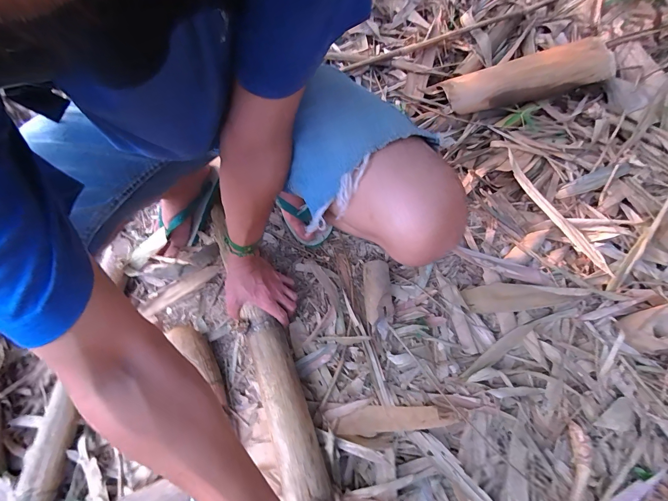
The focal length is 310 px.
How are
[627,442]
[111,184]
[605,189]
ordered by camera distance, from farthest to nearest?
[605,189]
[627,442]
[111,184]

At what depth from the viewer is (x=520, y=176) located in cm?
68.1

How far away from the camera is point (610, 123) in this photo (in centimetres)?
73.8

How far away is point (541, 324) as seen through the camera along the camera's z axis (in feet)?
1.94

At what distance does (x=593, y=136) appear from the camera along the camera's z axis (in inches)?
28.70

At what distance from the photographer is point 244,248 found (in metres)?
0.51

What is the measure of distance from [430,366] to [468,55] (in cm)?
80.9

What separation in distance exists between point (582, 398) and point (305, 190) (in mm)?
586

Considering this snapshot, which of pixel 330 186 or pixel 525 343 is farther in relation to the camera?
pixel 525 343

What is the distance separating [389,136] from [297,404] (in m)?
0.42

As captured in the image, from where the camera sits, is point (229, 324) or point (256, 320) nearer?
point (256, 320)

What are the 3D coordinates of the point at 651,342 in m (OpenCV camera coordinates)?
(0.549, 0.160, 0.543)

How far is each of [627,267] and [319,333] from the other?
1.979 feet

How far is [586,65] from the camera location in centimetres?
72.6

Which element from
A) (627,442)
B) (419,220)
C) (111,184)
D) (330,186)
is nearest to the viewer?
(419,220)

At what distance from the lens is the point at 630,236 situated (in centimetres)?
61.3

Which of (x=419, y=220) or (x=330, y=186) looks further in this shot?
(x=330, y=186)

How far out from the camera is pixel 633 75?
2.638 feet

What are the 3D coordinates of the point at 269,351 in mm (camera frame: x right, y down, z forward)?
(-108, 170, 529)

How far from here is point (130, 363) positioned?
0.910 feet

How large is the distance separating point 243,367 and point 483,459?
17.03 inches

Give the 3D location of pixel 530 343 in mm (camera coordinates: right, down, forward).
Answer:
(364, 173, 581)

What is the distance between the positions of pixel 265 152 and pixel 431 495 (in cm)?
55.9
